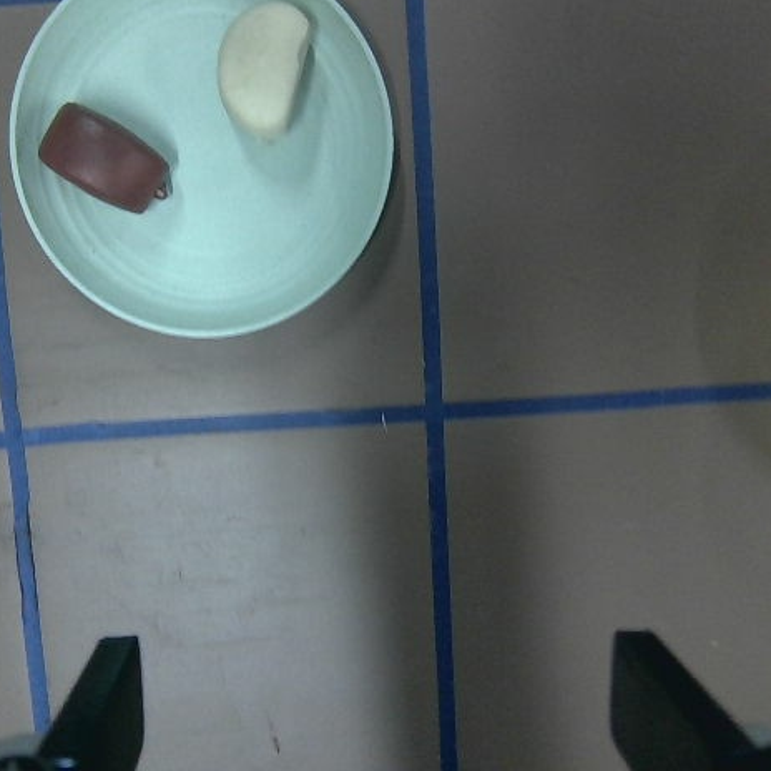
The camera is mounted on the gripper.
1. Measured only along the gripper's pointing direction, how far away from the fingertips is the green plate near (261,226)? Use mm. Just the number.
280
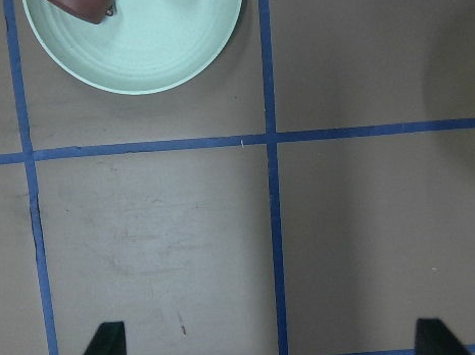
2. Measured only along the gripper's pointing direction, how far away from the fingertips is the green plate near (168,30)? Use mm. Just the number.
308
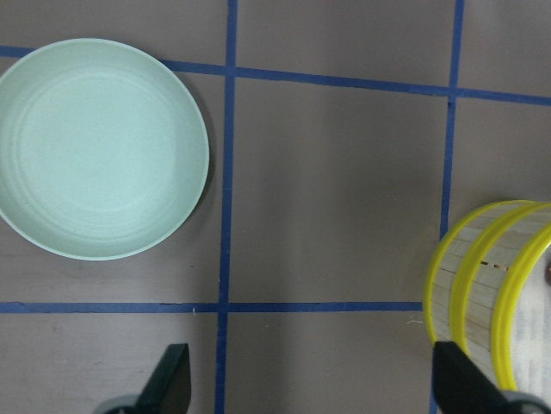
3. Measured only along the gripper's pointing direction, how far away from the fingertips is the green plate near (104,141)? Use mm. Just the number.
235
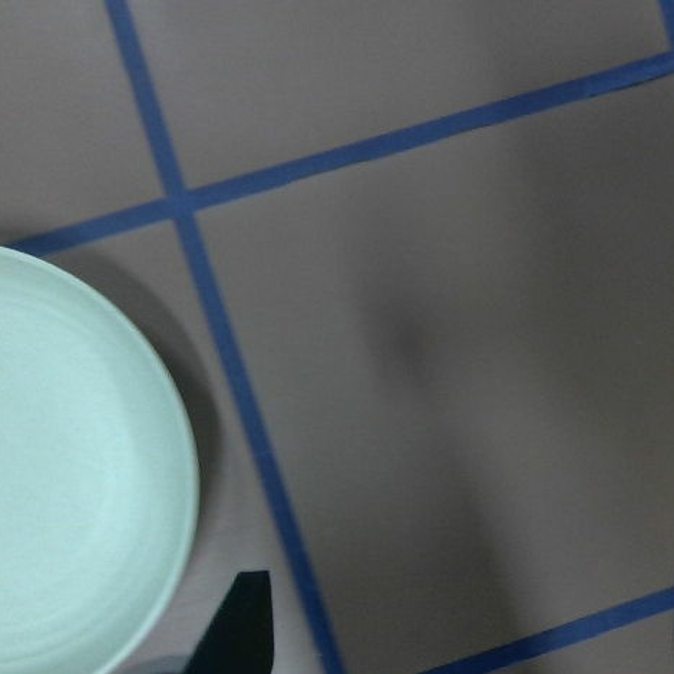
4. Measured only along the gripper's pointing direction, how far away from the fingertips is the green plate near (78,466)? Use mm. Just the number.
135
